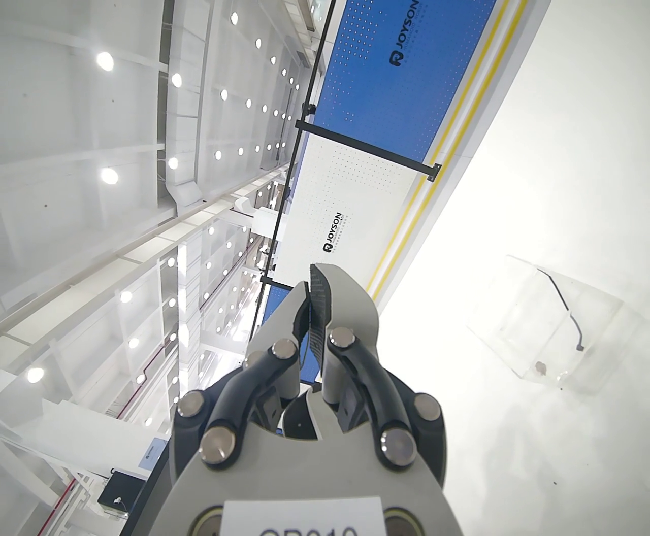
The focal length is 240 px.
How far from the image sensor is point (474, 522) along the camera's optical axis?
0.780ft

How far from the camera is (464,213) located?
0.424 m

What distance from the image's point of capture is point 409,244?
1935 mm

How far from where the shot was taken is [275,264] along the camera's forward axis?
7.087ft

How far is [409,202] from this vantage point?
1933 mm

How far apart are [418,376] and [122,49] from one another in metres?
4.561

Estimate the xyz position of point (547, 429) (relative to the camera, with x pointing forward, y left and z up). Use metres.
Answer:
(0.204, -0.214, -0.141)

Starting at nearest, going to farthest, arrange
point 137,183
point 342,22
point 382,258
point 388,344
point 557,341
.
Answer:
point 557,341 → point 388,344 → point 342,22 → point 382,258 → point 137,183

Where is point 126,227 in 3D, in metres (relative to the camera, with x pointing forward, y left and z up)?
(3.742, 2.914, 0.711)

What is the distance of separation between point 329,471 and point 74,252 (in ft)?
13.751

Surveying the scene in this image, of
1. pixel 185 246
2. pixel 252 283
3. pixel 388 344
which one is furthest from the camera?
pixel 252 283

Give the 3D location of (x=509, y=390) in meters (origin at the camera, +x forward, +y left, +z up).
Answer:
(0.255, -0.215, -0.128)

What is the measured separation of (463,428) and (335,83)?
2.017 m

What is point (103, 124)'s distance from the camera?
2.854m

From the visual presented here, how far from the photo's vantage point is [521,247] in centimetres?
29.1

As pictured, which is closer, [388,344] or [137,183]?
[388,344]

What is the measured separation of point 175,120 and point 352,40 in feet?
13.123

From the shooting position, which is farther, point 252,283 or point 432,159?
point 252,283

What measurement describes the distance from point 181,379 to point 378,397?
22.911 ft

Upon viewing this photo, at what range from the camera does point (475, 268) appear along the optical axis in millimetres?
364

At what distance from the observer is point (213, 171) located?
18.679ft

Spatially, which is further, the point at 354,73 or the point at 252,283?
the point at 252,283

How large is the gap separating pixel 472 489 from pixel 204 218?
538.5cm
